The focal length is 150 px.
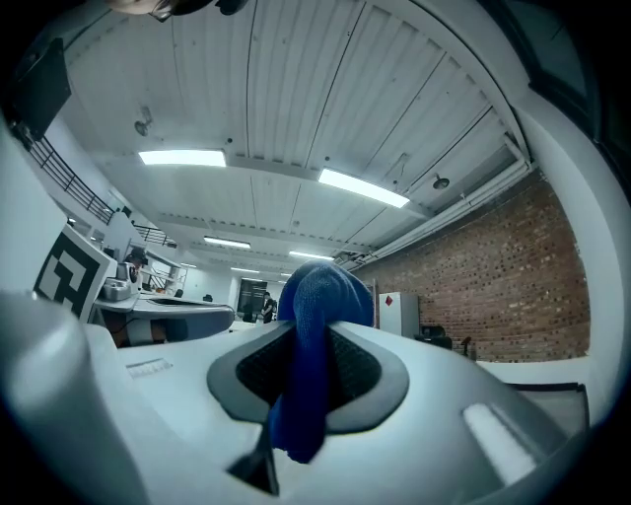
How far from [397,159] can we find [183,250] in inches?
222.09

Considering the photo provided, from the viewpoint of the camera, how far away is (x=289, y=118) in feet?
3.722

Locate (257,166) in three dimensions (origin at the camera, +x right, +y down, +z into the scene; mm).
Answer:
(-644, -924, 1499)

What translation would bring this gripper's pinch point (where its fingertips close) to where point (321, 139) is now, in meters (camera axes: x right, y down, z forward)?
(0.083, -1.179, 1.237)

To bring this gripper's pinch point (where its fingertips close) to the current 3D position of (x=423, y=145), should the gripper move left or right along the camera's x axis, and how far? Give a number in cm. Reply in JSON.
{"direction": "right", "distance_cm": 120.8}

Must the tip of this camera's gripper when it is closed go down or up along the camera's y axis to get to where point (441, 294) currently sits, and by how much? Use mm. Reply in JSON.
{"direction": "down", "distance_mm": 720}

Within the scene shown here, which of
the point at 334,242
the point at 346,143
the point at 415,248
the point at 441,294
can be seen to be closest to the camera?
the point at 346,143

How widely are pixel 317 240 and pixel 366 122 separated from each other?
2.655 metres

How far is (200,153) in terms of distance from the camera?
41.20 inches

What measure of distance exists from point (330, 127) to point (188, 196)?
2.603 m

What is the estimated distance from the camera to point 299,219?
2831mm

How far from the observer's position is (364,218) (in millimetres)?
2686

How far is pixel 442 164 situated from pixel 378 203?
1.106 m

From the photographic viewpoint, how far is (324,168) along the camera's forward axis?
1.311 metres

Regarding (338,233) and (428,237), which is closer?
(428,237)

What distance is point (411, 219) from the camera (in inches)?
101.30

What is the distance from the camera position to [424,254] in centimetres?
241.6

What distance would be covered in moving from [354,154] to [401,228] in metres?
2.133

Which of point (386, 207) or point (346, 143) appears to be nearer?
point (346, 143)

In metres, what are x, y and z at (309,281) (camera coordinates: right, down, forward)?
(-0.004, 0.026, 0.112)

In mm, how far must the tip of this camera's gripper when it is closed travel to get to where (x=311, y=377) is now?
43

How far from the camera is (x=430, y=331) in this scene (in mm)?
1337

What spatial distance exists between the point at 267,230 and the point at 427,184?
10.244 ft

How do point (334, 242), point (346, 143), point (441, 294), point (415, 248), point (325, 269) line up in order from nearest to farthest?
point (325, 269) → point (346, 143) → point (441, 294) → point (415, 248) → point (334, 242)

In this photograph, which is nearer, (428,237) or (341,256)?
(428,237)

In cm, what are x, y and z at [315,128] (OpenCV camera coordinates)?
(0.4, -117.4, 123.3)

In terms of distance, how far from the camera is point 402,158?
4.694 ft
